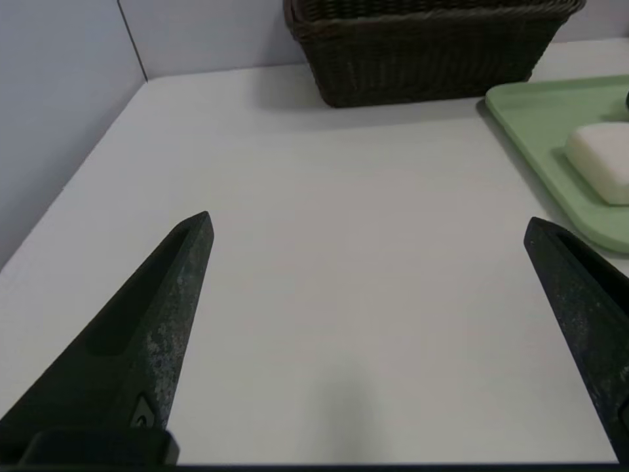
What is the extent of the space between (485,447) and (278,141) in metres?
0.33

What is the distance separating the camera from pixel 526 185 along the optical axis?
0.33m

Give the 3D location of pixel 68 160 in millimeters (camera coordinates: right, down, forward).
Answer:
(-257, -79, 454)

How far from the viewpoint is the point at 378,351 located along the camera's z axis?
0.23 meters

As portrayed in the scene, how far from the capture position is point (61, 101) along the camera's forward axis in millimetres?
446

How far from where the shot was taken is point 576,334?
96mm

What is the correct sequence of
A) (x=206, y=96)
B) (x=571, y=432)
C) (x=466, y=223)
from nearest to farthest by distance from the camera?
(x=571, y=432)
(x=466, y=223)
(x=206, y=96)

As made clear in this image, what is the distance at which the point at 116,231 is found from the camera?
34.7 centimetres

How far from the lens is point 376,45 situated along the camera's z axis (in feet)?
1.33

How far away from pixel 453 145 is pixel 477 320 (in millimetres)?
203

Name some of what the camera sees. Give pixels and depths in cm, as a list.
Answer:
- dark brown basket [428, 53]: 41.6 cm
- green tray [533, 111]: 41.8 cm
- bare white table [337, 262]: 29.1 cm
- white block [628, 162]: 29.1 cm

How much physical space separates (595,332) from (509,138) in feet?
1.14

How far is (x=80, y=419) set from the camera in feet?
0.21

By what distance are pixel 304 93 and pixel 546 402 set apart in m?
0.43

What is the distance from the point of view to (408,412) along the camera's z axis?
0.675 ft

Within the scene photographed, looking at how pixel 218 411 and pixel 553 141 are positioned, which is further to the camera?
pixel 553 141

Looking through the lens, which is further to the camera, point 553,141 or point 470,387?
point 553,141

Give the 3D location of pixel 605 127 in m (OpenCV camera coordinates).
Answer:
(0.238, -0.089, 0.332)
